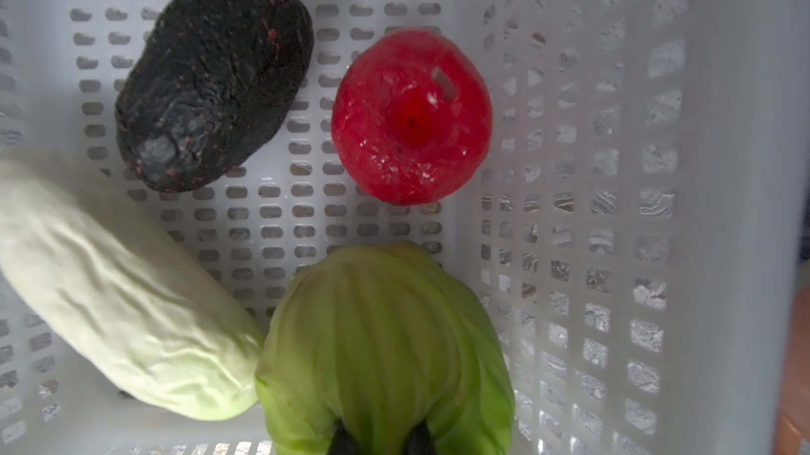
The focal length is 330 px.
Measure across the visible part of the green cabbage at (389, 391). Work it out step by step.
True size ≈ 7.0 cm
Opposite edges: (267, 425), (503, 360)
Apparent size = √((503 − 267)² + (425 − 360)²) = 245 px
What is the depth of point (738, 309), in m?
0.068
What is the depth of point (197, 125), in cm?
11.5
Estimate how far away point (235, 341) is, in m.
0.130
